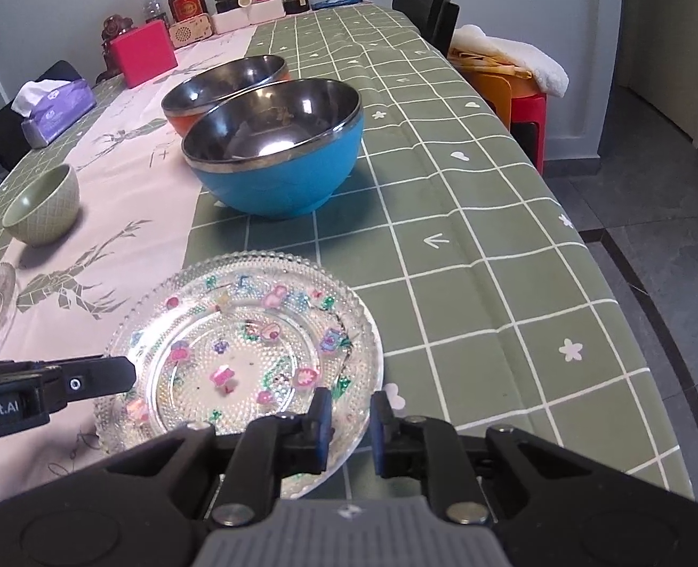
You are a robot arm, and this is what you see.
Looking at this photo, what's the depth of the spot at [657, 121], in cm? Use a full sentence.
Seen from the camera, the spot at [657, 121] lies at a depth of 172.1 centimeters.

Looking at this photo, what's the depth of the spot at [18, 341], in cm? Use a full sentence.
Seen from the camera, the spot at [18, 341] lies at a depth of 25.1 centimeters.

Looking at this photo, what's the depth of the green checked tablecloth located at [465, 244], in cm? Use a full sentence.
Seen from the camera, the green checked tablecloth located at [465, 244] lies at a depth of 24.3 centimeters.

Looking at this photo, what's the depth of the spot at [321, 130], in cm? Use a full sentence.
Seen from the camera, the spot at [321, 130] lies at a depth of 28.2 centimeters.

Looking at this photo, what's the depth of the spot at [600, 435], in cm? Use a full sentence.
Seen from the camera, the spot at [600, 435] lies at a depth of 15.1 centimeters.

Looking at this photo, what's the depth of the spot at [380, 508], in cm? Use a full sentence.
Seen from the camera, the spot at [380, 508] lies at a depth of 5.6 centimeters.

